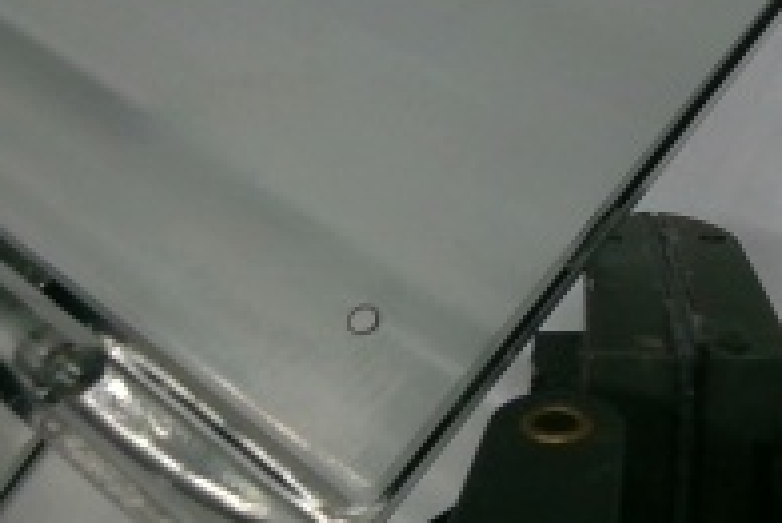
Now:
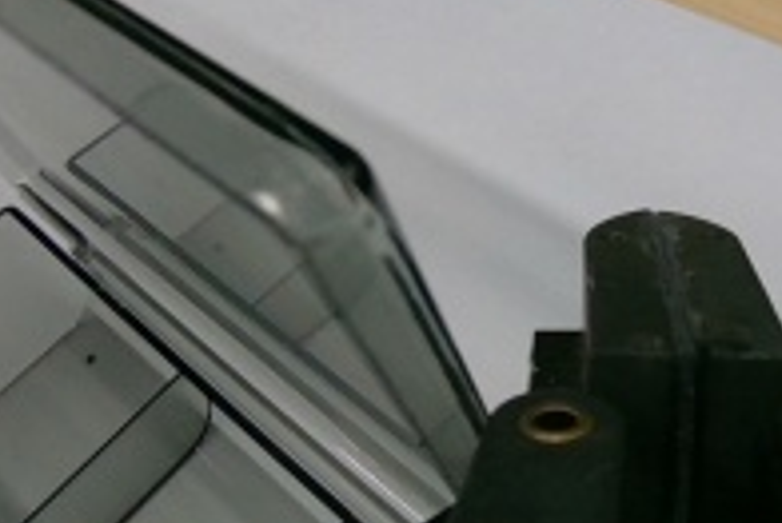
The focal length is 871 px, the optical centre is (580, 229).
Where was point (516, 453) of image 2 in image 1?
on the gripper
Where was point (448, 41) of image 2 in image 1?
out of view
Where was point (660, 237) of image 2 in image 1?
on the gripper
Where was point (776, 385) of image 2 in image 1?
on the gripper
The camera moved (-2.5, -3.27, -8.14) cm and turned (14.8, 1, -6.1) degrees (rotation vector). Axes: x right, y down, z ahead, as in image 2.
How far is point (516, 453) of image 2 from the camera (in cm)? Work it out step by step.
Match in image 1: it moves with the camera, so can't triangulate
Depth ≈ 6.7 cm
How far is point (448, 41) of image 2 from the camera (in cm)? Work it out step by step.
Match in image 1: out of view, so can't triangulate
Depth ≈ 29.4 cm
